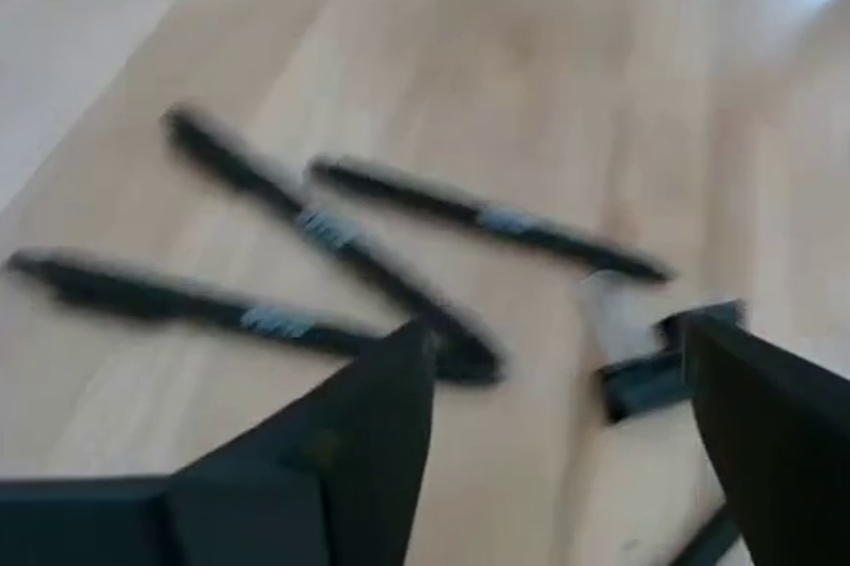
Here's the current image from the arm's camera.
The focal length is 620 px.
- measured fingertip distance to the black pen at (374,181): 128mm
